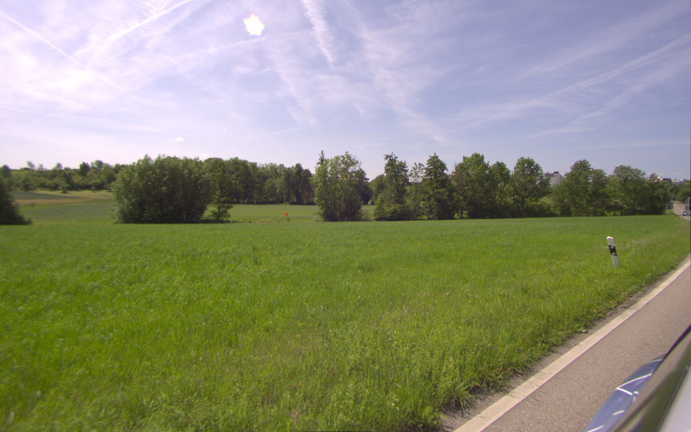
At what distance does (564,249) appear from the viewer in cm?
1382

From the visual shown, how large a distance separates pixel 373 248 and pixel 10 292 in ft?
30.6

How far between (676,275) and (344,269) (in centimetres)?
815

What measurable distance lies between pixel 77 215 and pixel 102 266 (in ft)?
249

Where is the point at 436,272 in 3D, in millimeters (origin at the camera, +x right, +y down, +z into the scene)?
(2396, 1453, 8943)

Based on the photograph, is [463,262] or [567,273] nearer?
[567,273]

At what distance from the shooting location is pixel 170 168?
55.9 metres

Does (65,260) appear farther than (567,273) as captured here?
Yes

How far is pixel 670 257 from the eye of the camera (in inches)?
442

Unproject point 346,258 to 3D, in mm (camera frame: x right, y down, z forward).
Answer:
(155, 1367, 10848)

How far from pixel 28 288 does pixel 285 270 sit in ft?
15.0

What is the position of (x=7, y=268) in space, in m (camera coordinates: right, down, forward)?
(-7.81, 1.28, 8.37)

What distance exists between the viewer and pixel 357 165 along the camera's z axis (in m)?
73.8

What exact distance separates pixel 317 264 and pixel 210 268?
8.74 feet

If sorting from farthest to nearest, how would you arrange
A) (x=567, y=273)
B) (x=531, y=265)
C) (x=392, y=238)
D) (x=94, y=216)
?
(x=94, y=216), (x=392, y=238), (x=531, y=265), (x=567, y=273)

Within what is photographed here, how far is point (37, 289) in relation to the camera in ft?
19.7

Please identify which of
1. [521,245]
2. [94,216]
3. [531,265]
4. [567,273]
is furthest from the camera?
[94,216]

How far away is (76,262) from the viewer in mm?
9605

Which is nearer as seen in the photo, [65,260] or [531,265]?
[65,260]

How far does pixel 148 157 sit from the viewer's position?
55677 millimetres

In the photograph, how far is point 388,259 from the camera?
33.6 ft

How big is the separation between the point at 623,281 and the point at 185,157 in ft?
201

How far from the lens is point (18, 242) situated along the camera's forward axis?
15.2m
